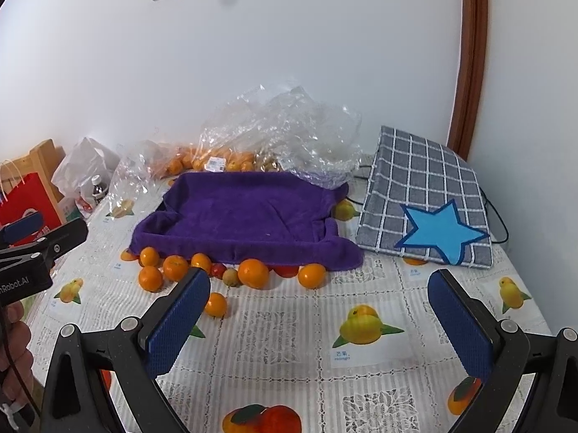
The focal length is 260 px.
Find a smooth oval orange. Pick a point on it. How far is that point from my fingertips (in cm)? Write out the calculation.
Where the fingertips would meet: at (321, 267), depth ≈ 12.9 cm
Smooth oval orange: at (313, 274), depth ≈ 33.4 cm
Forward = object depth - fingertip depth = 33.4 - 12.9 = 20.5 cm
Right of the fingertips ≈ -0.9 cm
Down from the fingertips ≈ 6.8 cm
Total distance = sqrt(forward^2 + right^2 + down^2) = sqrt(20.5^2 + (-0.9)^2 + 6.8^2) = 21.6 cm
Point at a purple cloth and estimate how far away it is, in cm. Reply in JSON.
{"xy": [273, 218], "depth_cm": 45.6}
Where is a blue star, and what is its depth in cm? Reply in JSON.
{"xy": [440, 229], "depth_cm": 40.5}
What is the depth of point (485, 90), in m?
0.53
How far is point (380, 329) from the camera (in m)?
0.28
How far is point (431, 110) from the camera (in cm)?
64.8
